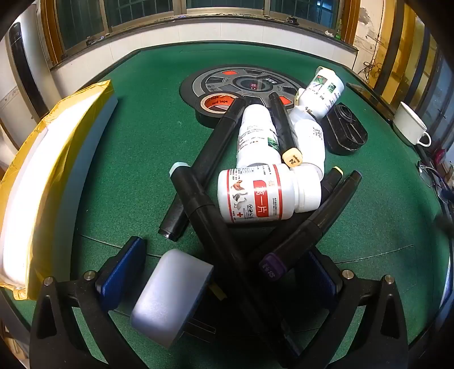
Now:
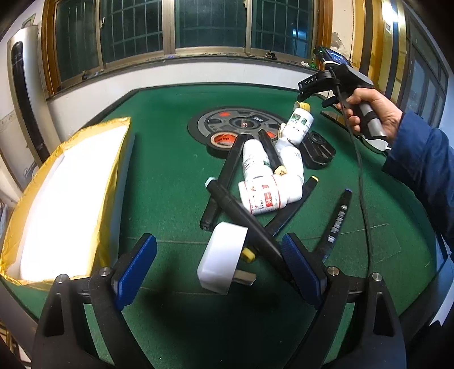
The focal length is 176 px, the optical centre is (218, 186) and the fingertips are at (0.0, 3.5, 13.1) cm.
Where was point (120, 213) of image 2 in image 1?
[77, 201]
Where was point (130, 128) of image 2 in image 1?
[107, 93]
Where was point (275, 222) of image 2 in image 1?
[269, 245]
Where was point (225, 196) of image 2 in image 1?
[192, 198]
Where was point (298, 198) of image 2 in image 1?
[315, 206]
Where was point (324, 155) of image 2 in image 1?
[353, 138]
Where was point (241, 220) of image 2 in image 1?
[208, 242]
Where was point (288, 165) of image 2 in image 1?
[303, 149]
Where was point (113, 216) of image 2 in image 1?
[60, 212]
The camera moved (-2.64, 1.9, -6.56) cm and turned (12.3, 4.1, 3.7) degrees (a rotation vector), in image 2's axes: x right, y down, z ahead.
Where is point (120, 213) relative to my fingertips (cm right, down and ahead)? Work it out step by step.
Match in image 1: (77, 201)
Lens distortion: too large to triangulate
Estimated depth ~ 16.6 cm
Right of the camera ~ -10.5 cm
Down from the camera ~ 2.8 cm
From the fingertips = (right, down, depth) - fingertips = (-10.5, 2.8, 16.6) - (0.0, 3.5, 13.1) = (-10.5, -0.7, 3.5) cm
If I closed now, would that point be between the fingertips? no
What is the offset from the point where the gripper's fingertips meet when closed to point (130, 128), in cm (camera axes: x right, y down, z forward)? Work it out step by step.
Match in image 1: (107, 93)
Lens distortion: too large to triangulate
Estimated depth ~ 25.8 cm
Right of the camera ~ -14.8 cm
Down from the camera ~ -9.8 cm
From the fingertips = (right, down, depth) - fingertips = (-14.8, -9.8, 25.8) - (0.0, 3.5, 13.1) = (-14.8, -13.3, 12.7) cm
If I closed now, would that point be between the fingertips? no
